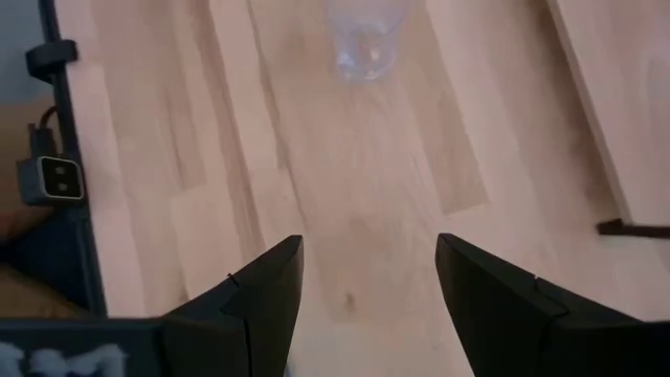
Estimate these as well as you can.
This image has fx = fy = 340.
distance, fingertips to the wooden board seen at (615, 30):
35 cm
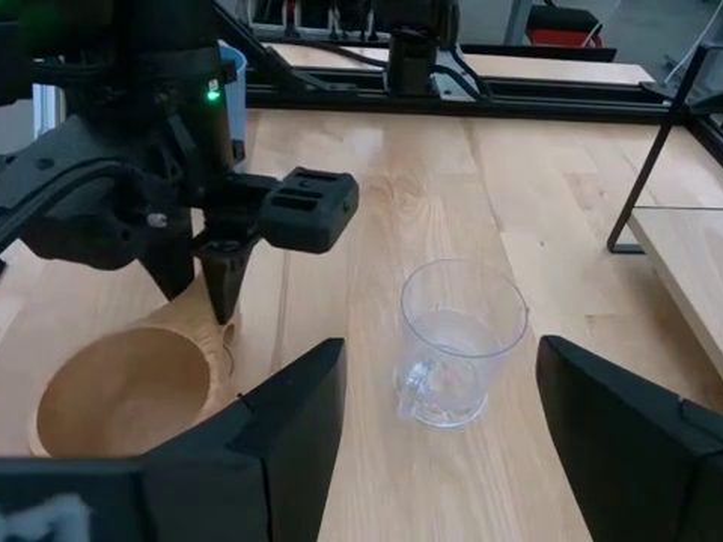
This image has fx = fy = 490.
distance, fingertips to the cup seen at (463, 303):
20 cm
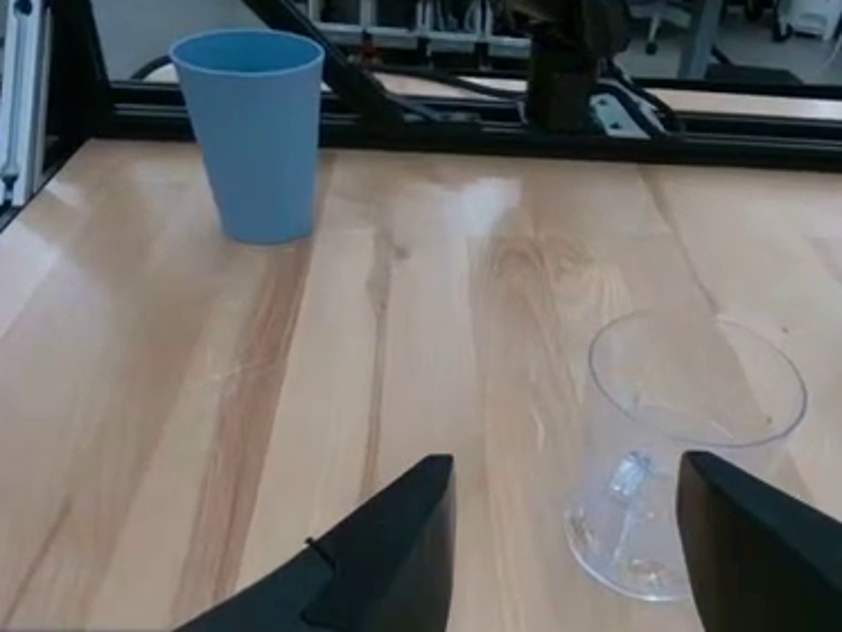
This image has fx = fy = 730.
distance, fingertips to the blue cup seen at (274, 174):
35 cm
